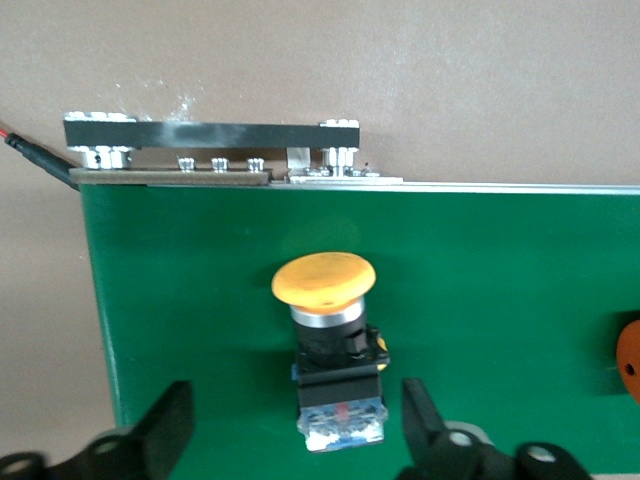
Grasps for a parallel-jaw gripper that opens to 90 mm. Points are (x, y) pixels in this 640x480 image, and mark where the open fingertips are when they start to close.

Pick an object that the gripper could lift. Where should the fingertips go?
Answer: [[270, 356], [406, 333]]

